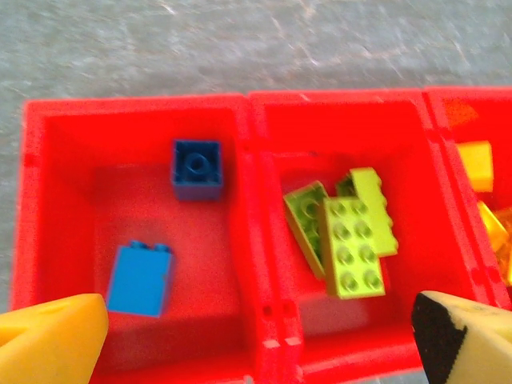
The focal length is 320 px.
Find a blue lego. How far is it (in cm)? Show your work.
Pixel: (196, 176)
Edges: (173, 170), (222, 170)
Size in pixels = 222 - 173 = 49 px
Physical size ≈ 3.2 cm
Depth = focal length × physical size / size in pixels = 320 × 3.2 / 49 = 20.9 cm
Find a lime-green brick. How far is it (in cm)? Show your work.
Pixel: (350, 259)
Edges: (342, 197), (357, 297)
Size in pixels = √((357 - 342)² + (297 - 197)²) = 101 px
Physical size ≈ 6.5 cm
Depth = focal length × physical size / size in pixels = 320 × 6.5 / 101 = 20.6 cm
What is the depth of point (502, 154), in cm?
27.0
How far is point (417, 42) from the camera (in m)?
0.327
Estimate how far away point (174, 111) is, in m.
0.181
